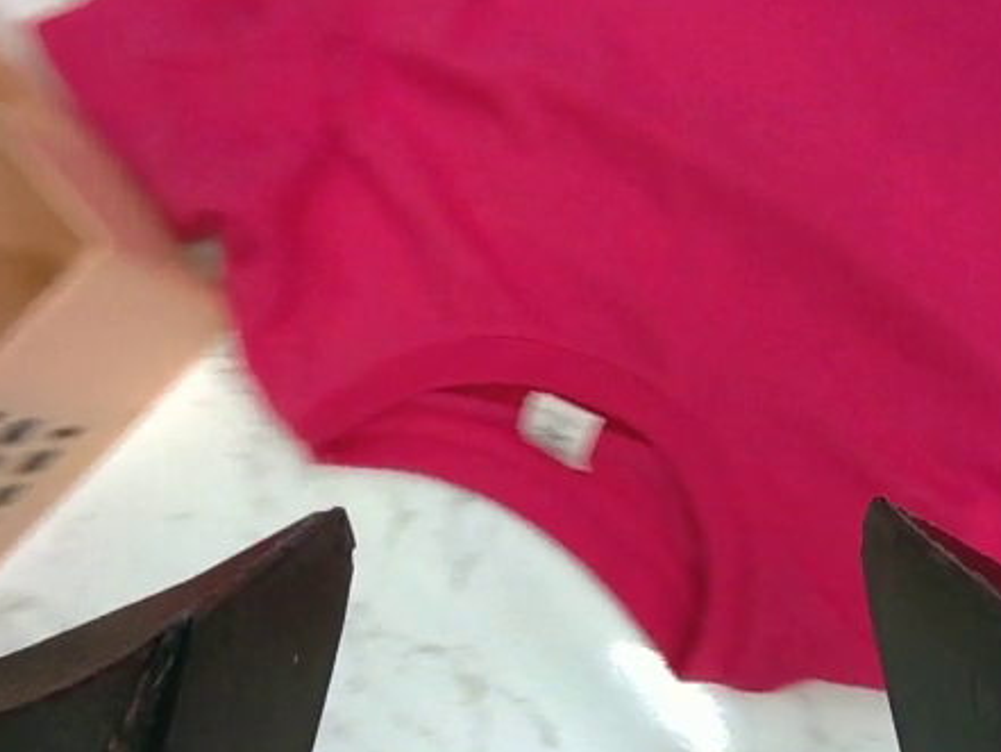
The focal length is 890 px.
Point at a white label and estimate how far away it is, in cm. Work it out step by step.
Position in the image: (561, 428)
Endpoints: (521, 412), (593, 445)
Span in pixels = √((593 − 521)² + (445 − 412)²) = 79 px
Physical span ≈ 3.1 cm
Distance = focal length × physical span ÷ span in pixels = 890 × 3.1 ÷ 79 = 34.9 cm
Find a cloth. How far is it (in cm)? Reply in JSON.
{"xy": [850, 178], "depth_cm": 35.2}
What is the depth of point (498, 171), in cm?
37.8
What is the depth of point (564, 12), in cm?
38.5
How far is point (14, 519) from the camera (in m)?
0.38
